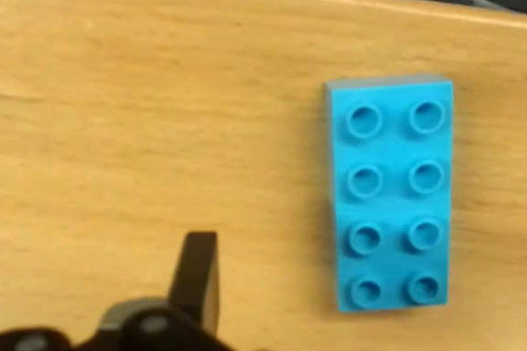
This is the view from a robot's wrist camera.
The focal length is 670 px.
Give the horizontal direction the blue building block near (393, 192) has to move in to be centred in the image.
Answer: Left.
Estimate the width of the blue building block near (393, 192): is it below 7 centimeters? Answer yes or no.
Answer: Yes.
